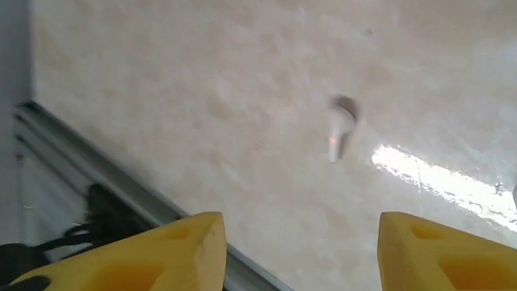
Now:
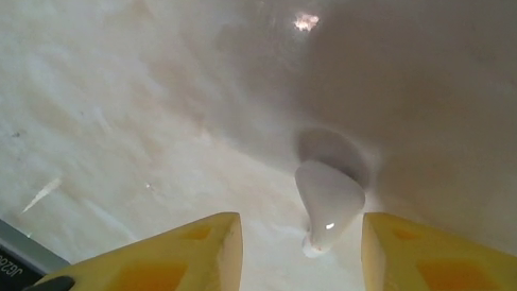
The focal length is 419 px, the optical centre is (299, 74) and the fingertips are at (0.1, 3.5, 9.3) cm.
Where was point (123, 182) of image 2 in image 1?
[247, 144]
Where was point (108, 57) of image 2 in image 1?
[256, 73]
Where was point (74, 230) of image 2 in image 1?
[209, 190]
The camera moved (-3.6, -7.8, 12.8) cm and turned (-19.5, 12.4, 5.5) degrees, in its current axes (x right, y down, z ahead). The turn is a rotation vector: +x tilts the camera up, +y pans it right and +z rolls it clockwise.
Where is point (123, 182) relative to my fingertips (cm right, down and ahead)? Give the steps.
Match in image 1: (247, 144)
Lens distortion: small
Corrected for the turn = (247, 144) rotated by (19.5, -12.4, -5.5) degrees = (151, 9)
Disparity in y = 9 - 182 = -173 px
Pixels from centre = 9 - 74 = -65 px
Depth = (focal length * move down - pixels from centre * move ahead) / disparity = (419 * (-7.8) - (-65) * 12.8) / (-173) = (-3268.2 - (-832)) / (-173) = -2436.2 / (-173) = 14.1 cm
Right of the camera = (x - centre x) * depth / focal length = (123 - 299) * 14.1 / 419 = -5.9 cm
Down from the camera = (y - centre y) * depth / focal length = (182 - 74) * 14.1 / 419 = 3.6 cm
From the fingertips = (right, down, depth) - fingertips = (-5.9, 3.6, 14.1) - (0.1, 3.5, 9.3) = (-6.0, 0.1, 4.8) cm
If I closed now, would that point be between the fingertips? no
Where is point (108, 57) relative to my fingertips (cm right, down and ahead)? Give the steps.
Match in image 1: (256, 73)
Lens distortion: small
Corrected for the turn = (256, 73) rotated by (19.5, -12.4, -5.5) degrees = (147, -70)
Disparity in y = -70 - 57 = -127 px
Pixels from centre = -70 - 74 = -144 px
Depth = (focal length * move down - pixels from centre * move ahead) / disparity = (419 * (-7.8) - (-144) * 12.8) / (-127) = (-3268.2 - (-1843.2)) / (-127) = -1425 / (-127) = 11.2 cm
Right of the camera = (x - centre x) * depth / focal length = (108 - 299) * 11.2 / 419 = -5.1 cm
Down from the camera = (y - centre y) * depth / focal length = (57 - 74) * 11.2 / 419 = -0.5 cm
From the fingertips = (right, down, depth) - fingertips = (-5.1, -0.5, 11.2) - (0.1, 3.5, 9.3) = (-5.2, -4.0, 1.9) cm
If I closed now, would that point be between the fingertips? no
